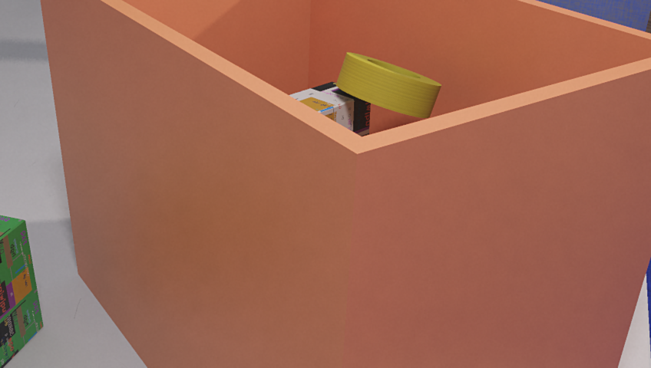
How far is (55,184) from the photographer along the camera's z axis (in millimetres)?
649

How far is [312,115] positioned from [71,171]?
283mm

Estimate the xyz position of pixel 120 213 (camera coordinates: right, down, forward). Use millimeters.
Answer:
(-115, 17, 418)

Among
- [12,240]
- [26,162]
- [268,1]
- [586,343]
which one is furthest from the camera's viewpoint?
[26,162]

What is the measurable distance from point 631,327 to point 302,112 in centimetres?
35.9

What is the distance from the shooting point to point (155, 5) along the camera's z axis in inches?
18.75

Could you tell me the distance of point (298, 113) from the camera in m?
0.246

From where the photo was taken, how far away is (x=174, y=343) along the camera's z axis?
399mm

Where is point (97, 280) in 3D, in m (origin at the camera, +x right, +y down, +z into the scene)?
(-0.152, 0.065, 0.496)

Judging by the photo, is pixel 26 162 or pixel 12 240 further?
pixel 26 162

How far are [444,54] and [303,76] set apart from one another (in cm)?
15.1

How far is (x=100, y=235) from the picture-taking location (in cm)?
46.1

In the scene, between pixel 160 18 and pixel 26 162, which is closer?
pixel 160 18

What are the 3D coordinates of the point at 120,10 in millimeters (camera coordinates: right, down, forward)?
(-95, -81, 346)

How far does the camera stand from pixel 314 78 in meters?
0.569

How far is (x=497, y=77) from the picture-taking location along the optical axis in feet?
1.380

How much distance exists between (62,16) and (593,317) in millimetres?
325

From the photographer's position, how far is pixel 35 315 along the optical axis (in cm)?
46.9

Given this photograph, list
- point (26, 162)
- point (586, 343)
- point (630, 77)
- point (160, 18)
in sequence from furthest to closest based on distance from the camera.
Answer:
1. point (26, 162)
2. point (160, 18)
3. point (586, 343)
4. point (630, 77)

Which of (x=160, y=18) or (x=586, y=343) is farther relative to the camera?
(x=160, y=18)

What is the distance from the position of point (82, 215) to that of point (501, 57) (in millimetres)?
281

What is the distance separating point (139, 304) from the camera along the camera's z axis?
433mm

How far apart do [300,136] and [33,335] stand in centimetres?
30.9
